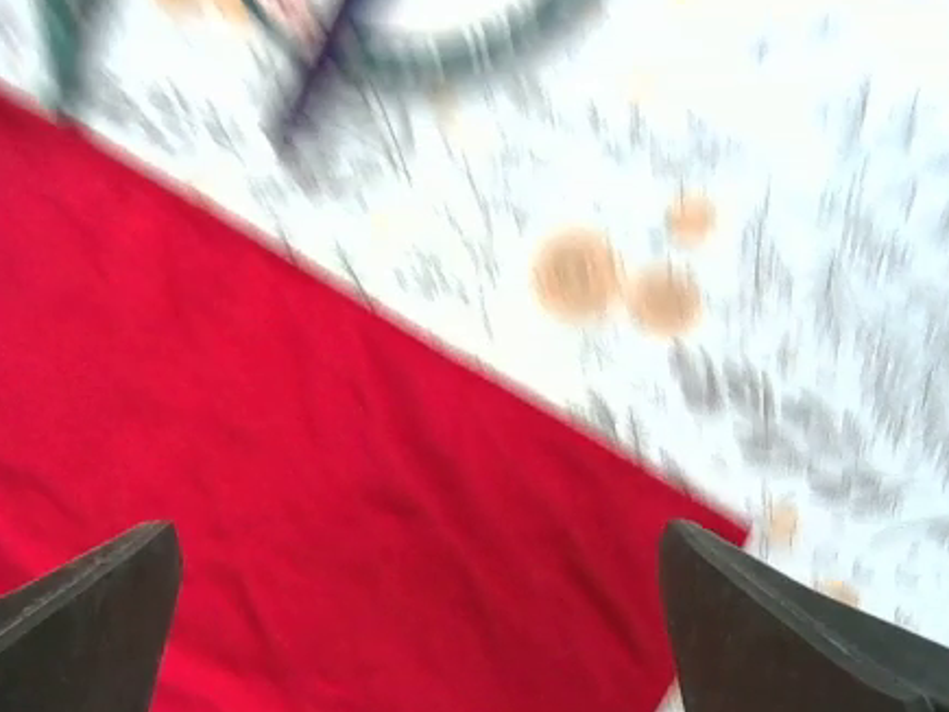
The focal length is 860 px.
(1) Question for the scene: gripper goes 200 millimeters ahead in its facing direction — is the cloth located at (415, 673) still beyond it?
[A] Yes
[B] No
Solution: B
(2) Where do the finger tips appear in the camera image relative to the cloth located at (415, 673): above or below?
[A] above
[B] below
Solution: A
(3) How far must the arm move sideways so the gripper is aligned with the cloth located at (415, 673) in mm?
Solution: Left: 3 millimeters
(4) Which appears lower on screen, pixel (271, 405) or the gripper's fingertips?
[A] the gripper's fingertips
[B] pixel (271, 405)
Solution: A
